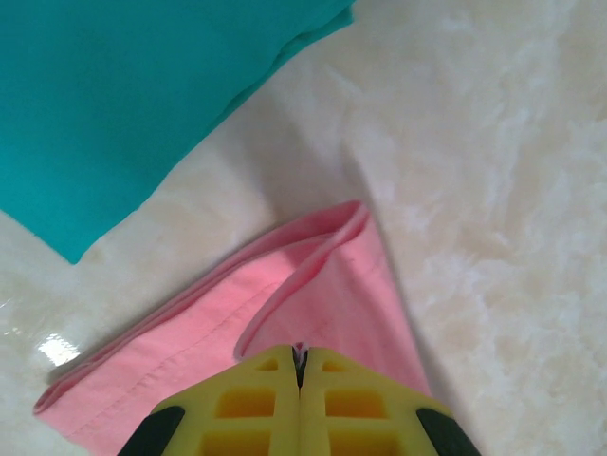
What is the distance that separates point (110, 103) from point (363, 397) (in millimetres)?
103

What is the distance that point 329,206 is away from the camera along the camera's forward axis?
17.5 centimetres

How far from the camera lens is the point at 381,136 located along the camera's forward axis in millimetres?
176

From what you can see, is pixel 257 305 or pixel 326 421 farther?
pixel 257 305

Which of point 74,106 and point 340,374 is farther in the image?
point 74,106

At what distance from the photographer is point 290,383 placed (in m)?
0.072

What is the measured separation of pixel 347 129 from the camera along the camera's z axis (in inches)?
6.67

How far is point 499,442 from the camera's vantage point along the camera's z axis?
0.258 m

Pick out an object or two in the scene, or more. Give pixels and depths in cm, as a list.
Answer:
- folded teal t-shirt [105,95]: 10.7 cm
- pink cloth [313,304]: 17.6 cm

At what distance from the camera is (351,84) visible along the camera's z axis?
165 mm

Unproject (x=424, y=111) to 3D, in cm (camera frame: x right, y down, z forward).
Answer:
(6.2, -5.8, 18.0)

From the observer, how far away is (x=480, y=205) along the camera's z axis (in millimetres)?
205

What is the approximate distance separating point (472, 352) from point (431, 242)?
0.084 m

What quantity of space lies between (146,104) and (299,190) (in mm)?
76

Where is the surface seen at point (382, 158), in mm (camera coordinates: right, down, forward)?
(41, -35, 178)

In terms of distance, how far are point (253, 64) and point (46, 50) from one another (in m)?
0.058

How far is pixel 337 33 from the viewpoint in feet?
0.519

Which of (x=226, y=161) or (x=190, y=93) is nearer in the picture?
(x=190, y=93)
